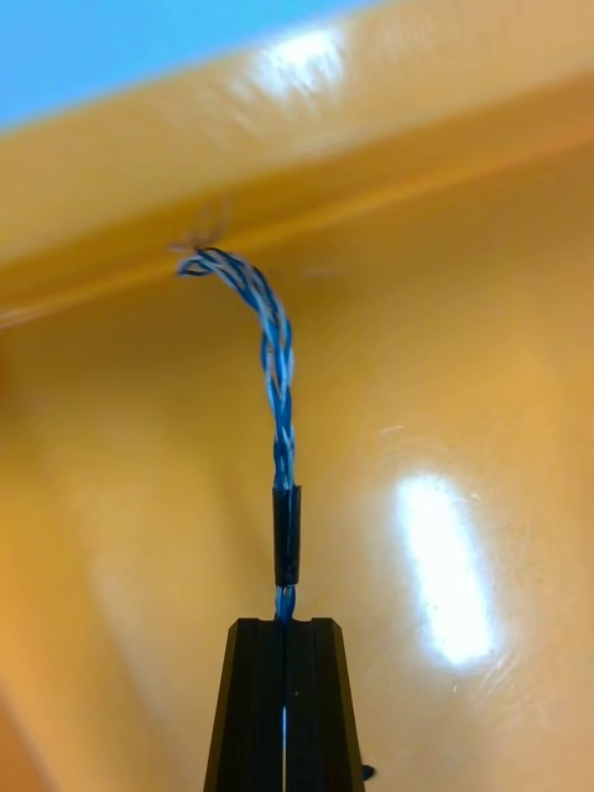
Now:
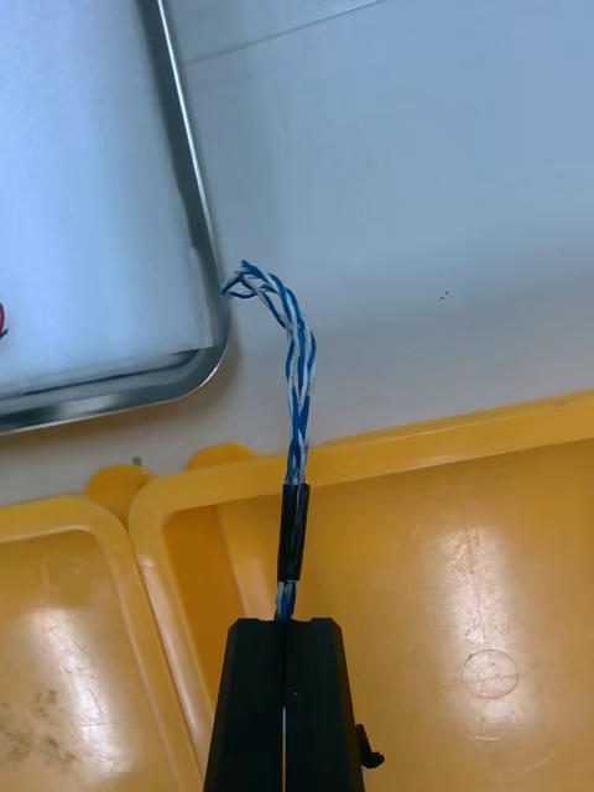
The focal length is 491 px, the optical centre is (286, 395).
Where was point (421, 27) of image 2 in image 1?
out of view
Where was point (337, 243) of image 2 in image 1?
out of view
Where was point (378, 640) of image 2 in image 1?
[216, 647]
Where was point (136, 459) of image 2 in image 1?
out of view
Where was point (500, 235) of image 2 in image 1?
out of view
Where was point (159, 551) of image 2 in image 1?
out of view
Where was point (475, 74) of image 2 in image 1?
out of view
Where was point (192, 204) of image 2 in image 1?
out of view
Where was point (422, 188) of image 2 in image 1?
out of view
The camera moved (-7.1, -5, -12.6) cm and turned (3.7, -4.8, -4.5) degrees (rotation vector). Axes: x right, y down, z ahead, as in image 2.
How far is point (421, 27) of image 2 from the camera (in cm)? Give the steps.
Same point in image 1: out of view, so can't triangulate
Depth by eye ≈ 22.8 cm
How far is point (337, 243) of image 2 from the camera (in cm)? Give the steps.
Same point in image 1: out of view, so can't triangulate
Depth by eye ≈ 25.0 cm
